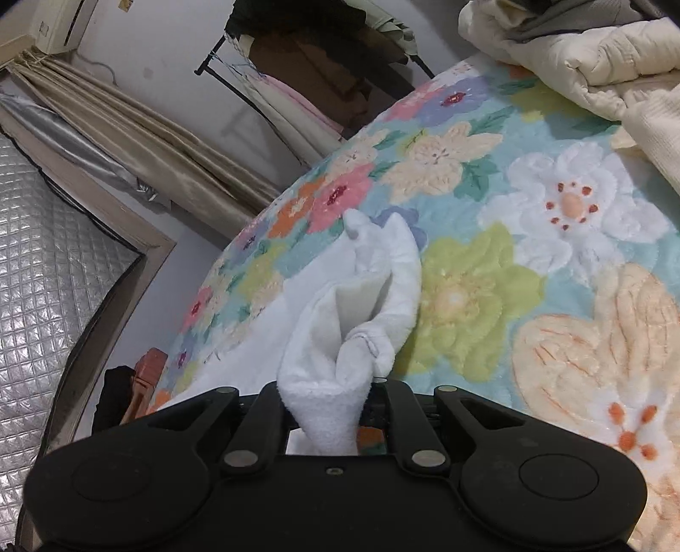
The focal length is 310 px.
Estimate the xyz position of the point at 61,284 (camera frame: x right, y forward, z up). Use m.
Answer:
(-0.984, 0.809, -0.012)

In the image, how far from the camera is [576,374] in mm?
124

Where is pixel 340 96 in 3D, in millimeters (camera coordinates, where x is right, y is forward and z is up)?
(3, 872, 551)

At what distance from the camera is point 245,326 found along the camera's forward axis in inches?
19.46

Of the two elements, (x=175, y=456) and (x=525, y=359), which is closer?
(x=175, y=456)

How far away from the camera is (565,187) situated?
0.622ft

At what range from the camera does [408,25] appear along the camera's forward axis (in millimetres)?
879

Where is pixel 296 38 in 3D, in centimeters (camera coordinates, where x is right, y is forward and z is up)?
(-12.3, 74.8, 70.7)

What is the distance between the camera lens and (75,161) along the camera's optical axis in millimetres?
1019

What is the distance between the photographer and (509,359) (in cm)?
16.0

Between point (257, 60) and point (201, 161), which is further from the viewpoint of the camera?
point (201, 161)

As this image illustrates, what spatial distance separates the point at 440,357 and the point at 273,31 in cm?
98.9

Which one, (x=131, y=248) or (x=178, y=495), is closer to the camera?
(x=178, y=495)

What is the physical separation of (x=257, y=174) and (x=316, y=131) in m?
0.59

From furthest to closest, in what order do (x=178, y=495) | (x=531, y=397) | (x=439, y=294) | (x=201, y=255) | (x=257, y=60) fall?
(x=201, y=255) → (x=257, y=60) → (x=439, y=294) → (x=531, y=397) → (x=178, y=495)

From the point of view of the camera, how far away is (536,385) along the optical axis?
13.7 centimetres

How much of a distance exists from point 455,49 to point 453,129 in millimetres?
889

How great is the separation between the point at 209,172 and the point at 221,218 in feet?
0.75

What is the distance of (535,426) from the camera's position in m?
0.06

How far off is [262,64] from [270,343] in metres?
0.87

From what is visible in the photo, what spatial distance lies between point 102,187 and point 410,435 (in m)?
1.60

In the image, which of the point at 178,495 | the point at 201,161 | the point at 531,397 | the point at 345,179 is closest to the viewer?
the point at 178,495

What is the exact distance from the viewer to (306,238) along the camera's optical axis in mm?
487
